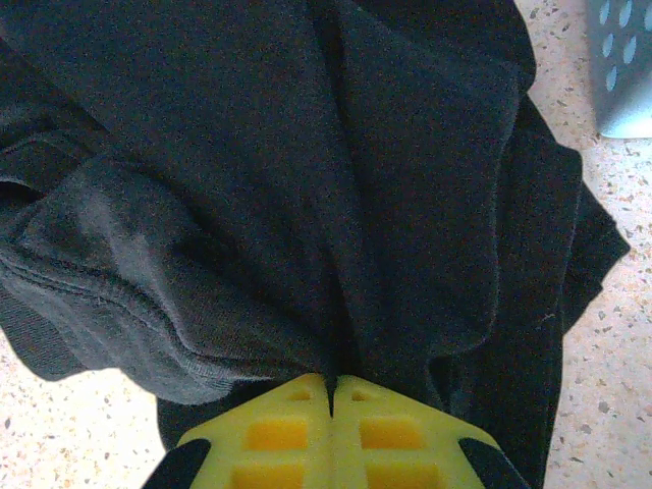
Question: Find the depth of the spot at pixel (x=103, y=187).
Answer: 10.0 cm.

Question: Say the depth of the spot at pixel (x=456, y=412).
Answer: 13.2 cm.

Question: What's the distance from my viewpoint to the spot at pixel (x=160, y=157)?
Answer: 11.0 cm.

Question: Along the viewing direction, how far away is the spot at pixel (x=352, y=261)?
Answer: 9.9 cm.

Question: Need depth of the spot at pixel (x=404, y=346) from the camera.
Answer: 9.9 cm.

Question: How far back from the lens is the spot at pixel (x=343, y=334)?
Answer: 9.8 cm.

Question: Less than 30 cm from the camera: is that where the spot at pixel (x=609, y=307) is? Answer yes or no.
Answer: Yes.

